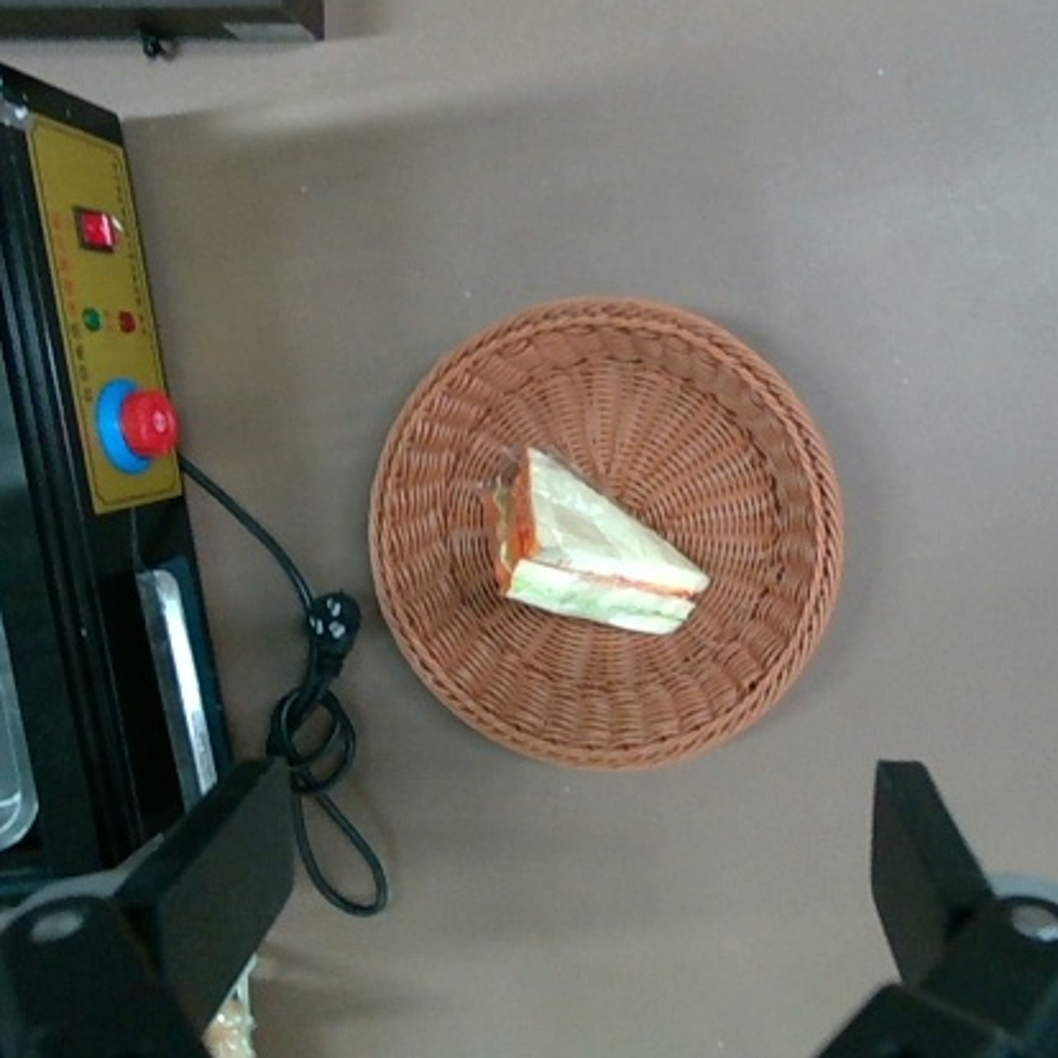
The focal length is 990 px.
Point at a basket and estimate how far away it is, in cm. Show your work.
Position in the image: (665, 412)
Edge pixels: (371, 534), (842, 534)
Size in the image = 842 - 371 = 471 px
True size ~ 29.0 cm
Depth = focal length * true size / size in the image = 990 * 29.0 / 471 = 61.0 cm
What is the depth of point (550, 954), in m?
0.693
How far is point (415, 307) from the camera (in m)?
0.655
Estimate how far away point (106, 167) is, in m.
0.615
